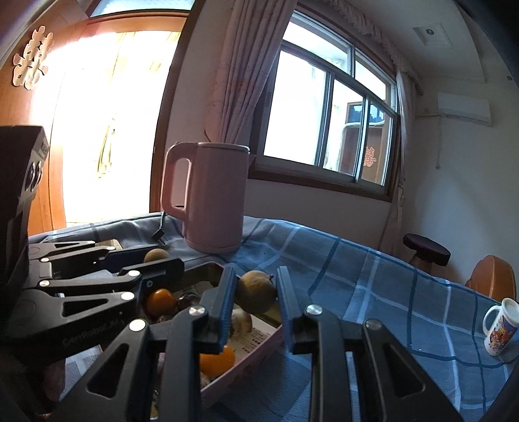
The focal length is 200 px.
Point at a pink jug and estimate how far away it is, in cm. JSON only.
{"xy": [211, 214], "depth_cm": 39.2}
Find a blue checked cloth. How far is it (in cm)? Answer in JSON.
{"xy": [409, 301], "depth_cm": 27.4}
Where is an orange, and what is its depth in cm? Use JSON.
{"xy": [161, 302], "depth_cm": 19.7}
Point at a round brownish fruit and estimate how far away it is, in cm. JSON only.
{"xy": [256, 293], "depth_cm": 10.6}
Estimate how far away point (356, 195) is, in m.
1.654
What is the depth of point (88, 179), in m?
1.032
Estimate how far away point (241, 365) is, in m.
0.133
